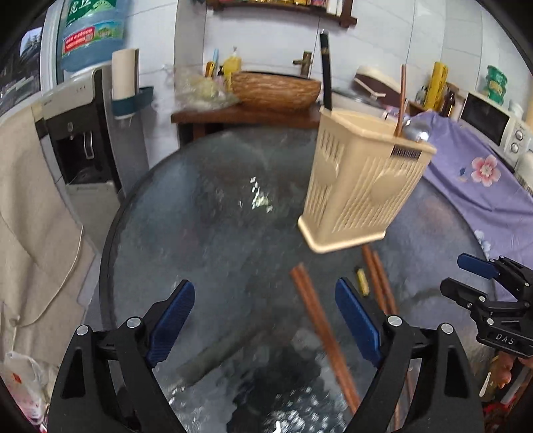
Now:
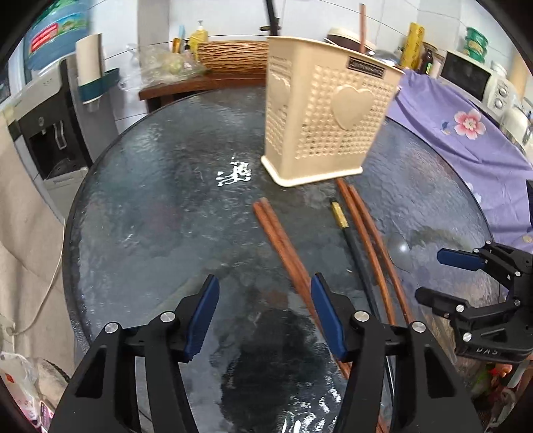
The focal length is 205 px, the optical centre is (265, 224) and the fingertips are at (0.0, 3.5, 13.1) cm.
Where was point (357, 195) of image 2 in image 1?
[379, 261]
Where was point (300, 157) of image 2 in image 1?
[336, 230]
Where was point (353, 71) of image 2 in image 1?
[395, 158]
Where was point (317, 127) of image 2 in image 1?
[355, 206]
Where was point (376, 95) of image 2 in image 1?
[409, 176]
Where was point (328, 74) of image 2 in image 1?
[374, 163]
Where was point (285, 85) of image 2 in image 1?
[334, 169]
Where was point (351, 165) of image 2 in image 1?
[376, 232]
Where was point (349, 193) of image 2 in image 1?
[372, 260]
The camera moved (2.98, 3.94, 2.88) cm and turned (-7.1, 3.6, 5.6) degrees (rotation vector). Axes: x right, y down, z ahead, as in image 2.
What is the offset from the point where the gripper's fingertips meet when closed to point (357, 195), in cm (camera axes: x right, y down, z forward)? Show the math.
Match in image 1: (379, 261)
Lens distortion: too large to triangulate
Depth by eye ≈ 21.9 cm
Right of the camera ≈ 10.6 cm
Down from the camera ≈ -3.3 cm
Offset = (right, down, depth) - fingertips = (10.6, -3.3, 21.9) - (0.0, 3.5, 13.1) = (10.6, -6.8, 8.8) cm
Between the fingers? no
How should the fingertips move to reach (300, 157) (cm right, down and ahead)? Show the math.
Match in image 1: (336, 230)
Lens distortion: too large to triangulate
Depth by eye ≈ 19.9 cm
Right of the camera ≈ 3.5 cm
Down from the camera ≈ -6.9 cm
Offset = (right, down, depth) - fingertips = (3.5, -6.9, 19.9) - (0.0, 3.5, 13.1) = (3.5, -10.4, 6.8) cm
Between the fingers? no
